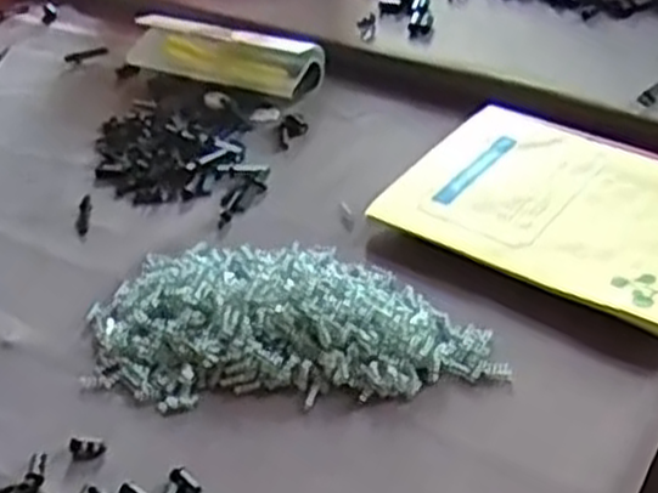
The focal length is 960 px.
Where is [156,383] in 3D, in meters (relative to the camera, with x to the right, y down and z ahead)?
(-0.087, 0.069, 0.498)

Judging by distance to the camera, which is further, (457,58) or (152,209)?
(457,58)

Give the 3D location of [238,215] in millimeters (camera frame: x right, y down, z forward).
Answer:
(-56, -20, 614)

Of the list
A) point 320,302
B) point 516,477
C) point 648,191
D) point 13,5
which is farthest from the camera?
point 13,5

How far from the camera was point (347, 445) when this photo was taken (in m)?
0.45

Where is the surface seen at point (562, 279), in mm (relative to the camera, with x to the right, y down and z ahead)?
(126, 18, 509)

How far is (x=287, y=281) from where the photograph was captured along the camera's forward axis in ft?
1.71

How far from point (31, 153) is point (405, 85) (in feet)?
0.90

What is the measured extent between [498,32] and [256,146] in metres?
0.21

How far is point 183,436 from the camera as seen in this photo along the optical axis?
46.6 centimetres

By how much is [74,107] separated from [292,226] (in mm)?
243

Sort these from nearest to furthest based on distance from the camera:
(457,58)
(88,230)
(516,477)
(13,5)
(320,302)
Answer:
(516,477) → (320,302) → (88,230) → (457,58) → (13,5)

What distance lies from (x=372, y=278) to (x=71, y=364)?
0.544ft

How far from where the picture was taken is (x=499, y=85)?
66.7 cm

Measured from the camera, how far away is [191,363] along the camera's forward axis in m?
0.50

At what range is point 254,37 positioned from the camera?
73.1 cm

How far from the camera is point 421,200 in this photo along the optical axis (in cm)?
56.8

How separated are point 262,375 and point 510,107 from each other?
0.892ft

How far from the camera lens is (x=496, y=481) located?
42.6 centimetres

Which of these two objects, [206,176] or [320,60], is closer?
[206,176]

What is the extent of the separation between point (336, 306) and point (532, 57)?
0.916 ft

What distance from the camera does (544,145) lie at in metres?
0.61

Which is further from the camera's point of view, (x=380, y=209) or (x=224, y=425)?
(x=380, y=209)
